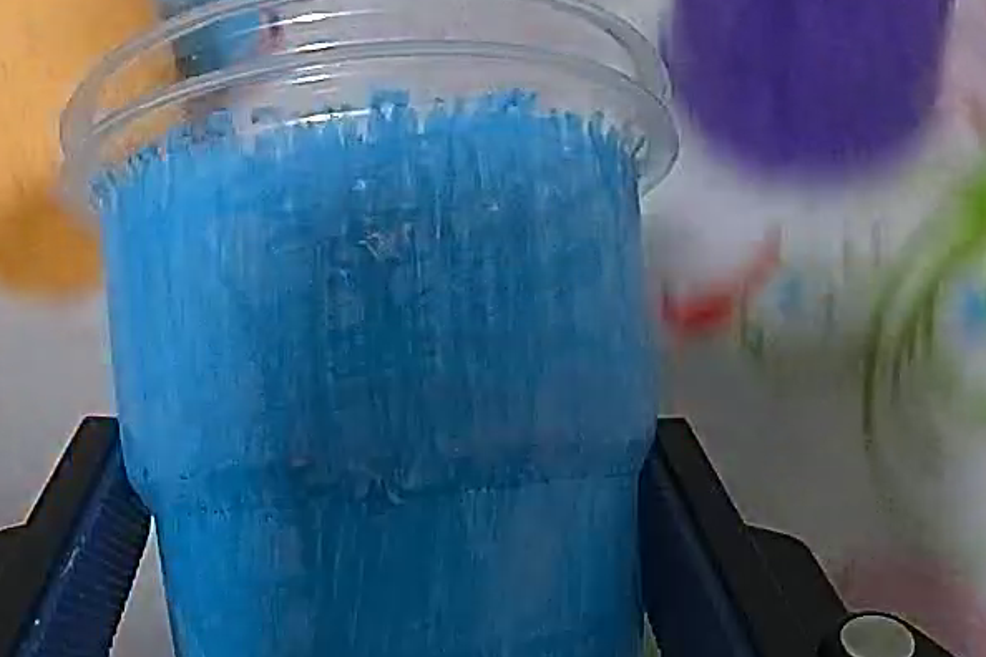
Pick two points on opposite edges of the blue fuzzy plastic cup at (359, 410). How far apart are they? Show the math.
True size ~ 5.6 cm
Edges: (127, 456), (657, 353)
Size in pixels = sqrt((657 - 127)**2 + (456 - 353)**2) = 540 px
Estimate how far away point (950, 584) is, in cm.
15.7
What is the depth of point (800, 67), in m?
0.185
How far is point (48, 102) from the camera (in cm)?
20.5
